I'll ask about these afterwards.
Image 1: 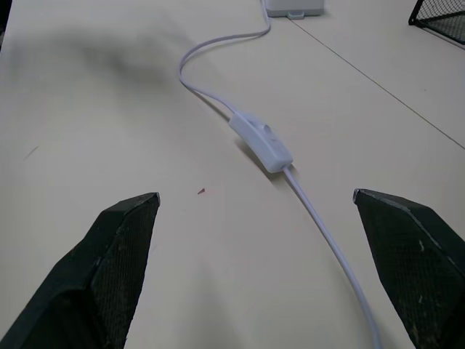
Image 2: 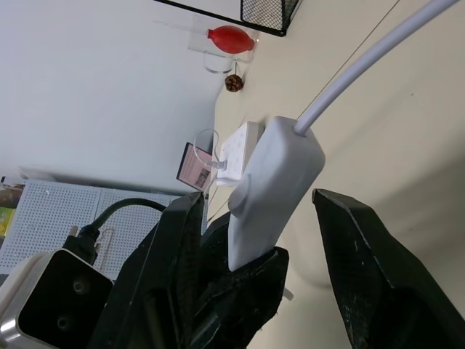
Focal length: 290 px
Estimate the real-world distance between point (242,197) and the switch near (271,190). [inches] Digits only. 0.5
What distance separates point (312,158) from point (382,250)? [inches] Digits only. 1.1
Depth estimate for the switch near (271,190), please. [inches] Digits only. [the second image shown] 3.3
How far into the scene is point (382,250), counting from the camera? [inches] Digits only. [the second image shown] 2.5
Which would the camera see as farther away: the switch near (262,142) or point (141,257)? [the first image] switch near (262,142)
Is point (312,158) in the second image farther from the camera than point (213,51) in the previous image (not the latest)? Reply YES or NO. NO
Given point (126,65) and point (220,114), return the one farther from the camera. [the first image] point (126,65)
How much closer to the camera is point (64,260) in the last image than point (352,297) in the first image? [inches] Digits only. 1.0
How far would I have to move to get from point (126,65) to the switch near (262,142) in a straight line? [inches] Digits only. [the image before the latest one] 8.7
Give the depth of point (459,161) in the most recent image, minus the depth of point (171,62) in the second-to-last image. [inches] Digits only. -8.0
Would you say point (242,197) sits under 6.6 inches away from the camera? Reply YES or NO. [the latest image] YES
